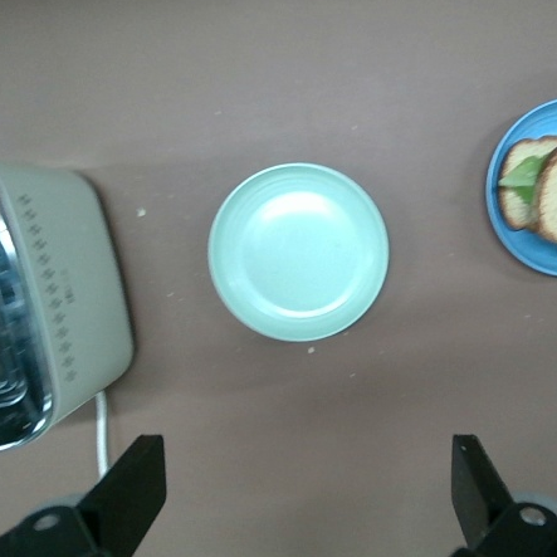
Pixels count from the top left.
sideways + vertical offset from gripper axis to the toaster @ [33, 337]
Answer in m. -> left by 0.240 meters / down by 0.020 meters
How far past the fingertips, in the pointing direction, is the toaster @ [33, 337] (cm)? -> roughly 22.7 centimeters
